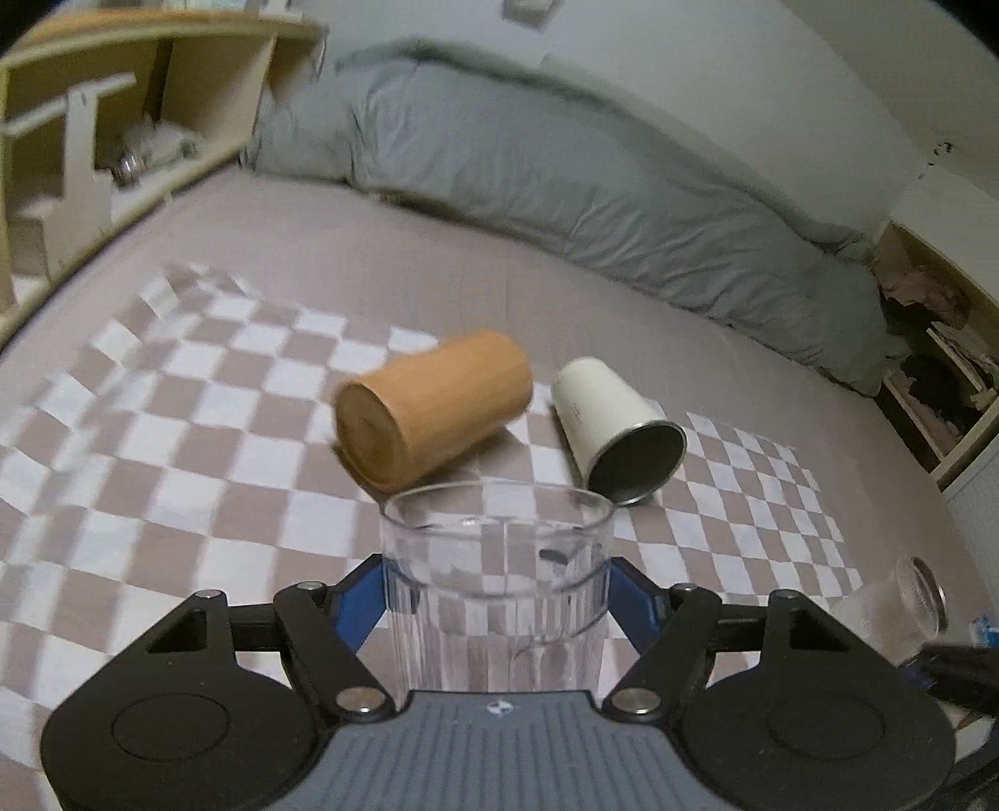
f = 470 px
### If the wooden cup located at 418,412 were pushed toward the right edge of the photo, would it get horizontally farther from the cream metal cup located at 640,463?
A) yes
B) no
B

### The arm sets a ruler down so it separates the cream metal cup located at 640,463 from the wooden cup located at 418,412. Which side of the ruler is the cream metal cup located at 640,463 on in the image, right or left?
A) right
B) left
A

